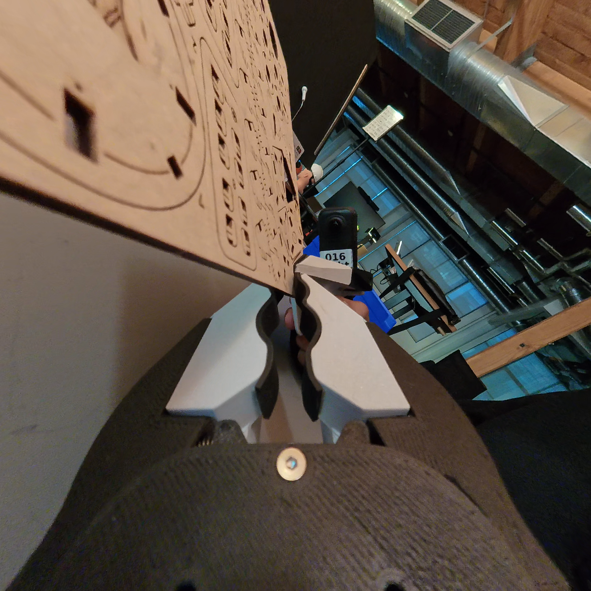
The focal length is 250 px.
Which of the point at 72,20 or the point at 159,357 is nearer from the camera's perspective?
the point at 72,20

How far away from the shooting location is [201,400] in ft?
0.217

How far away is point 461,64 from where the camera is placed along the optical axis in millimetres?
2376

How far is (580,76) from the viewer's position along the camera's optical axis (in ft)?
7.778

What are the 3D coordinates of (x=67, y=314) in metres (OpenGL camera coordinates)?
(-0.105, -0.009, -0.114)

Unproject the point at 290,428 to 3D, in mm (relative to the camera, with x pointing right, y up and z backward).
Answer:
(-4, -107, -199)

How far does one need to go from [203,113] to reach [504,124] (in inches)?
134.00

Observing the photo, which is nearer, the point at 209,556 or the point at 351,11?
the point at 209,556

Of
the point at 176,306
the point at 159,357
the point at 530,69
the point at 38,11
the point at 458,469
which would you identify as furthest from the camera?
the point at 530,69

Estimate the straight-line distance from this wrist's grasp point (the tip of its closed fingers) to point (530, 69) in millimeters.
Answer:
4226

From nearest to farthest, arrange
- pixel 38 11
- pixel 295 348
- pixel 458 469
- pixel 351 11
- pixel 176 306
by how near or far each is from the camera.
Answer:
1. pixel 38 11
2. pixel 458 469
3. pixel 176 306
4. pixel 295 348
5. pixel 351 11

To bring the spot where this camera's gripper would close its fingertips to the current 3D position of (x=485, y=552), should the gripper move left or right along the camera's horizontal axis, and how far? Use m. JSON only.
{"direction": "right", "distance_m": 0.030}

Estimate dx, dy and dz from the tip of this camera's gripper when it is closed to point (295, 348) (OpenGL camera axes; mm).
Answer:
(0, -77, -139)

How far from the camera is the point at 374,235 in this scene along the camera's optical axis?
4167mm

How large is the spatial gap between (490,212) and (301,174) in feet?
11.634

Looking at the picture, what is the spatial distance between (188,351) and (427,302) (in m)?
1.885

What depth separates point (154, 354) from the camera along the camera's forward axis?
138 millimetres

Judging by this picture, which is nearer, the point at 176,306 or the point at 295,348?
the point at 176,306

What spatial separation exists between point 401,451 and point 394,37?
14.256 feet

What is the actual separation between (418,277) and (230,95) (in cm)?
184.4

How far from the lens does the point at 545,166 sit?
2242 mm

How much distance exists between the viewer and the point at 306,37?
407 mm

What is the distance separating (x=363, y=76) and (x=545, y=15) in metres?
3.459

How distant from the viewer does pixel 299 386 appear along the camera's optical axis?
0.253 m

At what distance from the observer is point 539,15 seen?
227.2cm

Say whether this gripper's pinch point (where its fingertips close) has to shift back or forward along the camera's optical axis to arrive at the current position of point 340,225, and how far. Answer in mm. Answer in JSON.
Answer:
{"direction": "forward", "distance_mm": 134}

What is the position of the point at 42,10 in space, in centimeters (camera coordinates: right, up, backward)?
(-2.9, 3.3, -2.9)
